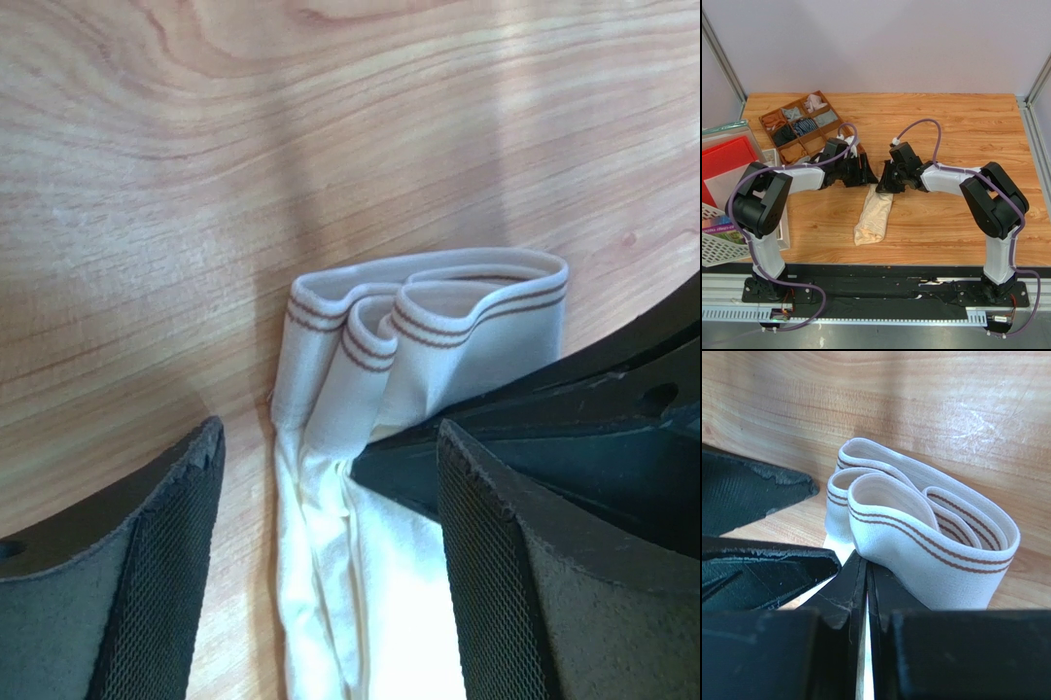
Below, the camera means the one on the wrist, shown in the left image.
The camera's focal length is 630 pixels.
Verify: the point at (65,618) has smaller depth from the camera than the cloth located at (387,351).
Yes
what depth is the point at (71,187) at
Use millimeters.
Approximately 119mm
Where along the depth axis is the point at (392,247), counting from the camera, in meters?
Approximately 0.174m
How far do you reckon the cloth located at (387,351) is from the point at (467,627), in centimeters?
Approximately 6.0cm
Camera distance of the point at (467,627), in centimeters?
Approximately 11.3cm
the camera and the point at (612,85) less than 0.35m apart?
Yes
